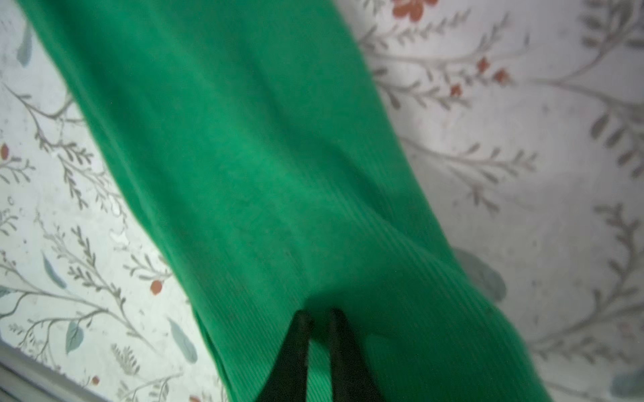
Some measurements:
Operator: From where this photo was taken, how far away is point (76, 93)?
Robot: Around 11.2 cm.
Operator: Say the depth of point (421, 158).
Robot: Roughly 8.3 cm.
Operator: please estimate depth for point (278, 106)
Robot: Roughly 8.4 cm.
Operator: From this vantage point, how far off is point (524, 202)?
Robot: The camera is 7.7 cm from point (524, 202).
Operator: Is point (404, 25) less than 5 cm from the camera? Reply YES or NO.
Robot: NO.
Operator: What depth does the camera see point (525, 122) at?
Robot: That's 7.4 cm.
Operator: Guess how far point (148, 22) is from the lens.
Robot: About 8.3 cm from the camera.
